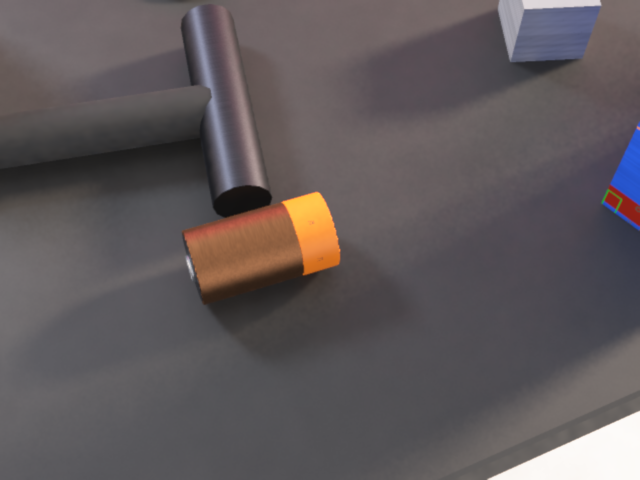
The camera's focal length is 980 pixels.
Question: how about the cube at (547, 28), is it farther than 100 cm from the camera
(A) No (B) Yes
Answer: A

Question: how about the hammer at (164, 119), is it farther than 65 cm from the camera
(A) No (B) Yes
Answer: A

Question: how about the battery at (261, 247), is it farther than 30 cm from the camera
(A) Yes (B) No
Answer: A

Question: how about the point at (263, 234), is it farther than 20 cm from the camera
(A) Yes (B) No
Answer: A

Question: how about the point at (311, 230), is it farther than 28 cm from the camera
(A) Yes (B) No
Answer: A

